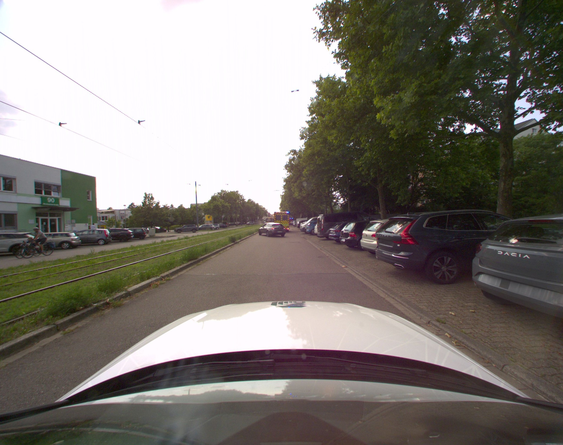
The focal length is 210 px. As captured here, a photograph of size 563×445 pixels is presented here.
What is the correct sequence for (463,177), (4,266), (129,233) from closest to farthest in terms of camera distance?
(4,266), (463,177), (129,233)

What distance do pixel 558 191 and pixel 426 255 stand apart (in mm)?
16785

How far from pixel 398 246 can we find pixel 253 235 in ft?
65.8

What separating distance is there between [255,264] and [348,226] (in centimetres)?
609

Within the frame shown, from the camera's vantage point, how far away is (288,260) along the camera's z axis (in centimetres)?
847

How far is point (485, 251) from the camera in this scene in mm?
3272

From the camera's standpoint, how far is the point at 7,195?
22496 millimetres

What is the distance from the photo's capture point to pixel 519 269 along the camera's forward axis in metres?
2.80

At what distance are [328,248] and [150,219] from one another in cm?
4126

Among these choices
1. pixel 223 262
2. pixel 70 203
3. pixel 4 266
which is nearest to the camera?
pixel 223 262

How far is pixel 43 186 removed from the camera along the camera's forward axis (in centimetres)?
2872

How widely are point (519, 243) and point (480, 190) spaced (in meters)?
33.2

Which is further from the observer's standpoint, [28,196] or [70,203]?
[70,203]

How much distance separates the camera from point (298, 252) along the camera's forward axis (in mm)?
10477

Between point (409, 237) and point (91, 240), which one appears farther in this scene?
point (91, 240)

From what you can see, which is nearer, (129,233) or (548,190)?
(548,190)

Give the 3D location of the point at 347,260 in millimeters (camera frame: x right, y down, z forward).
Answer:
(2373, 1468, 8004)

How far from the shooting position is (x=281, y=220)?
29.9 meters

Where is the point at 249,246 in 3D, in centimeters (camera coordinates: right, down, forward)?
(-224, 155, 1328)

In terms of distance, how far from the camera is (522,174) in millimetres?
24070

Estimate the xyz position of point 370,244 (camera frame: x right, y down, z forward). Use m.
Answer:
(3.22, 0.86, 7.95)

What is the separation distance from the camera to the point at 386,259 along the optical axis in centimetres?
542

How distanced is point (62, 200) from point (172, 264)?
33888mm
